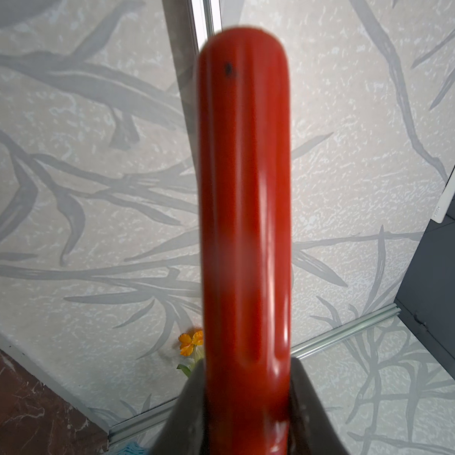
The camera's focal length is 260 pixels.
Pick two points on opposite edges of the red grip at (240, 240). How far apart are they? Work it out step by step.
Physical size ≈ 2.3 cm
Endpoints: (201, 241), (291, 240)
Size in pixels = √((291 − 201)² + (241 − 240)²) = 90 px
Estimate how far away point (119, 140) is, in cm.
33.1
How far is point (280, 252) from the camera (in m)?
0.064
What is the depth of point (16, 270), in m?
0.372
